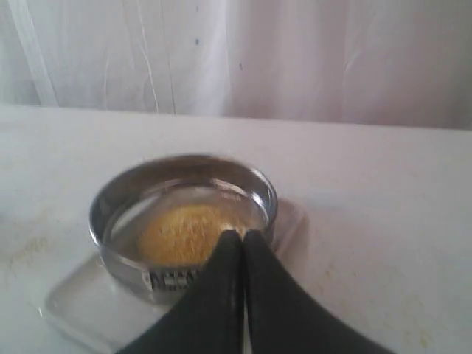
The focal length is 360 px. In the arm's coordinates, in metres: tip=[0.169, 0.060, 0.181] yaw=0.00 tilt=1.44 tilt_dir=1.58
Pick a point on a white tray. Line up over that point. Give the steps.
White tray: pixel (80, 309)
Where the gripper would land: below the picture
Offset right in the picture ≈ -0.155 m
Offset up in the picture ≈ 0.155 m
Picture right, in the arm's axes = (cos(yaw), sin(yaw)) = (cos(0.00), sin(0.00)) = (1.000, 0.000)
Picture up, in the arm's axes = (-sin(yaw), cos(yaw)) = (0.000, 1.000)
Move = offset right * picture right + offset up * picture up = -0.155 * (1.000, 0.000) + 0.155 * (0.000, 1.000) = (-0.155, 0.155) m
Target = tip + move = (0.169, 0.060) + (-0.155, 0.155) = (0.014, 0.215) m
Distance to move = sqrt((-0.155)^2 + 0.155^2) = 0.219 m
Lined up before moving (within 0.02 m)? 0.219 >= 0.02, so no
